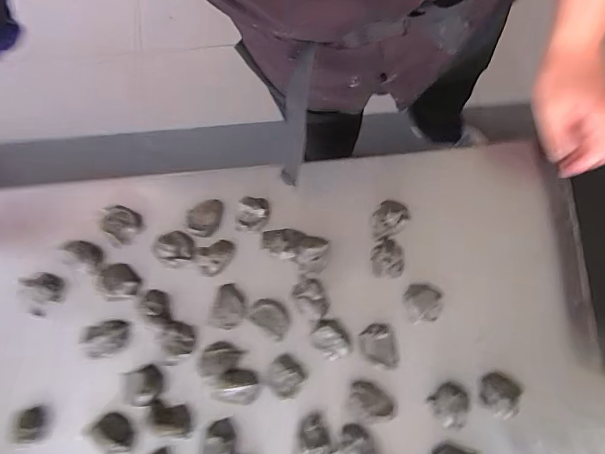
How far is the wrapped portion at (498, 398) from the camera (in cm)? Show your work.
Endpoints: (502, 372), (502, 418)
Actual size ≈ 6.1 cm
Size in pixels = 418 − 372 = 46 px
Focal length ≈ 420 px
Distance = focal length × actual size / size in pixels = 420 × 6.1 / 46 = 55.7 cm
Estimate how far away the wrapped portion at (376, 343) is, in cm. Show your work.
Endpoints: (384, 323), (385, 368)
Actual size ≈ 6.0 cm
Size in pixels = √((385 − 384)² + (368 − 323)²) = 45 px
Distance = focal length × actual size / size in pixels = 420 × 6.0 / 45 = 56.0 cm
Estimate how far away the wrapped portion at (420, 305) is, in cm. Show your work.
Endpoints: (403, 302), (443, 302)
Actual size ≈ 5.3 cm
Size in pixels = 443 − 403 = 40 px
Distance = focal length × actual size / size in pixels = 420 × 5.3 / 40 = 55.6 cm
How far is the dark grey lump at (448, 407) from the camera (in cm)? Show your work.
Endpoints: (448, 381), (448, 428)
Actual size ≈ 6.1 cm
Size in pixels = 428 − 381 = 47 px
Distance = focal length × actual size / size in pixels = 420 × 6.1 / 47 = 54.5 cm
